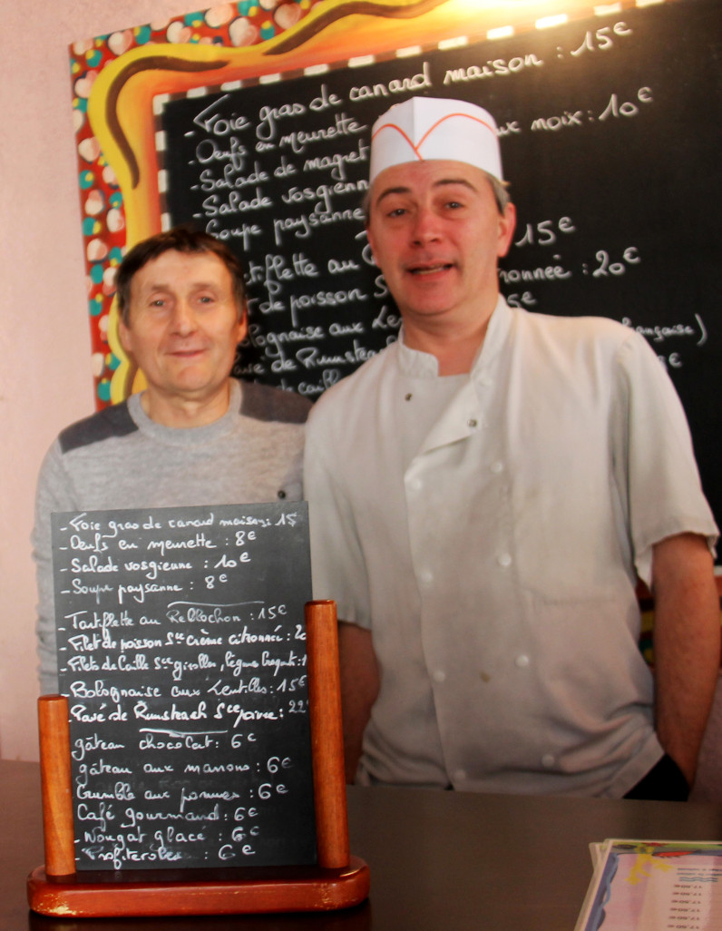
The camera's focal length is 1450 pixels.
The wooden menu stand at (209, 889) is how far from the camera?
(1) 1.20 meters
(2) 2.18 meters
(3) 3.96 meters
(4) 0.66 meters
1
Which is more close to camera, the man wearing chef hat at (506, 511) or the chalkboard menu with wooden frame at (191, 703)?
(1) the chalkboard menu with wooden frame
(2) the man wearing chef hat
1
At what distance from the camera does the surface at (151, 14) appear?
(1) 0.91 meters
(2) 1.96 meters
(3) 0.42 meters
2
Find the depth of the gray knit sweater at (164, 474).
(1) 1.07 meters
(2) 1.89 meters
2
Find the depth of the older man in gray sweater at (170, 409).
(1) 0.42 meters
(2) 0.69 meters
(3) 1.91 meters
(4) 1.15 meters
3
